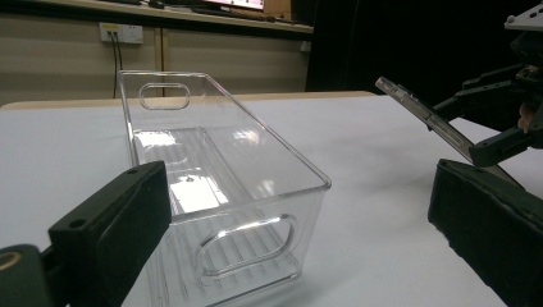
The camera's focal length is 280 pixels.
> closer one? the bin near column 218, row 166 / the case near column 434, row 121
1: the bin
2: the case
2
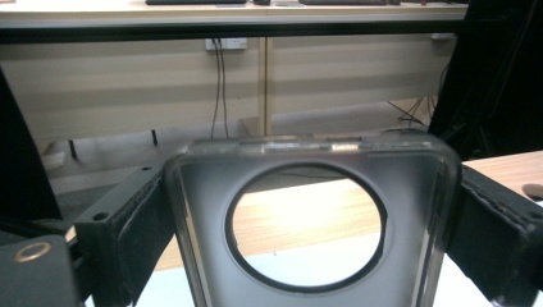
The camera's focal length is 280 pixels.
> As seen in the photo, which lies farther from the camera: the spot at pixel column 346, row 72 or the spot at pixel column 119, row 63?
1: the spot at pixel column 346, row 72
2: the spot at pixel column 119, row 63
1
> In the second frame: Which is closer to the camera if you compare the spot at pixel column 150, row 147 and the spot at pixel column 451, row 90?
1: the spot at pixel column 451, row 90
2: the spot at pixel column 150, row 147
1
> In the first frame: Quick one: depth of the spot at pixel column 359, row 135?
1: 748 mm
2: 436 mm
2
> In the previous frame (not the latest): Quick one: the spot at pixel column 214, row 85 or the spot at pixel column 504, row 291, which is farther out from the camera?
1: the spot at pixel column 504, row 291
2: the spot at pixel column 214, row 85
2
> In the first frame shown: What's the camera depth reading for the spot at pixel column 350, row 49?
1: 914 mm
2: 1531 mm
2
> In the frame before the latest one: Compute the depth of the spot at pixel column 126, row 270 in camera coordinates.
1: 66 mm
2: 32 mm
1
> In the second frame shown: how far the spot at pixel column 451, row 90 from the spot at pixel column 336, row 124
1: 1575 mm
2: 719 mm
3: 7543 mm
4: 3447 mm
2
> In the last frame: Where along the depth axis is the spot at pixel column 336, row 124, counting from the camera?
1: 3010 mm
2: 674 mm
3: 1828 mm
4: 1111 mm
3
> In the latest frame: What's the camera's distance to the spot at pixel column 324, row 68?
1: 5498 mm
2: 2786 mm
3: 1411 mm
3
